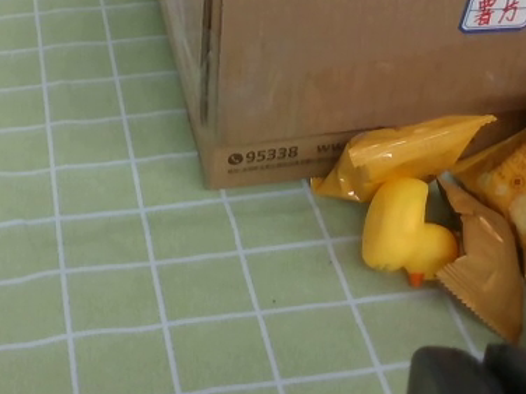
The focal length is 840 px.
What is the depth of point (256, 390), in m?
0.403
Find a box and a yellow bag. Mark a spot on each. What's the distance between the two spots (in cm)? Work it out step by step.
Box: at (305, 50), depth ≈ 41.7 cm
Yellow bag: at (417, 151), depth ≈ 42.8 cm
Difference in the image plane ≈ 7.6 cm
Depth difference = 42.8 - 41.7 = 1.1 cm
Total distance = √(difference in the image plane² + depth difference²) = √(7.6² + 1.1²) = 7.7 cm
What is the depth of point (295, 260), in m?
0.457
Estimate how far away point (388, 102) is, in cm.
44.9
